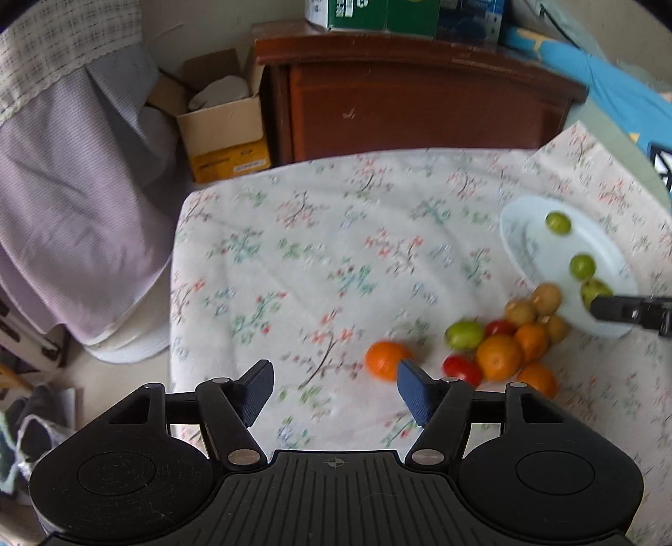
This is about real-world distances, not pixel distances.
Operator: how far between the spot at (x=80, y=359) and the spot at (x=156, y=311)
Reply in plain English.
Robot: The Euclidean distance from the spot at (x=80, y=359) to the spot at (x=156, y=311) measures 0.302 m.
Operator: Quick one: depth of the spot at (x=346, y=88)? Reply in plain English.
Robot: The depth of the spot at (x=346, y=88) is 0.289 m.
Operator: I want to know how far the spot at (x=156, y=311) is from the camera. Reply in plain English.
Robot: From the viewpoint of this photo, the spot at (x=156, y=311) is 0.505 m away.
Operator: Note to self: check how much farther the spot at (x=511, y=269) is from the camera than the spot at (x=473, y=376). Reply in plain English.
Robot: Along the optical axis, the spot at (x=511, y=269) is offset behind the spot at (x=473, y=376) by 0.079 m.
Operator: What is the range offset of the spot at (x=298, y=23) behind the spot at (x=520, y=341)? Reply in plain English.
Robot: The depth of the spot at (x=298, y=23) exceeds that of the spot at (x=520, y=341) by 0.115 m.
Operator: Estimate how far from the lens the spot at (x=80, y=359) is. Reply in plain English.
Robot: Looking through the camera, the spot at (x=80, y=359) is about 0.540 m away.
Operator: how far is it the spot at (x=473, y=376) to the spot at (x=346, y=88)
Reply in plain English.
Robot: Going straight from the spot at (x=473, y=376) to the spot at (x=346, y=88) covers 0.304 m.
